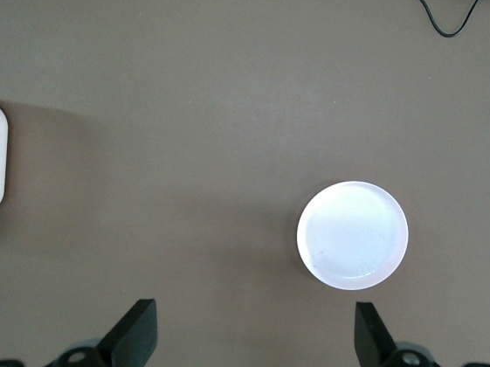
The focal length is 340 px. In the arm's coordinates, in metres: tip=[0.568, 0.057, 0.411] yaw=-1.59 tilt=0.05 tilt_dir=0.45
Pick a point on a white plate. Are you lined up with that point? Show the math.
White plate: at (352, 235)
Where the gripper would land: (279, 204)
Gap right in the image ≈ 0.125 m
Gap up in the image ≈ -0.055 m
Image right, in the arm's axes = (cos(yaw), sin(yaw)) = (cos(-1.59), sin(-1.59)) = (-0.019, -1.000)
Image up, in the arm's axes = (-sin(yaw), cos(yaw)) = (1.000, -0.019)
Move = gap right · image right + gap up · image up = 0.125 · (-0.019, -1.000) + (-0.055) · (1.000, -0.019) = (-0.057, -0.124) m
Target = tip + move = (0.568, 0.057) + (-0.057, -0.124) = (0.511, -0.067) m
Distance to move = √((-0.057)² + (-0.124)²) = 0.136 m
Lined up (within 0.02 m)? 0.136 ≥ 0.02, so no
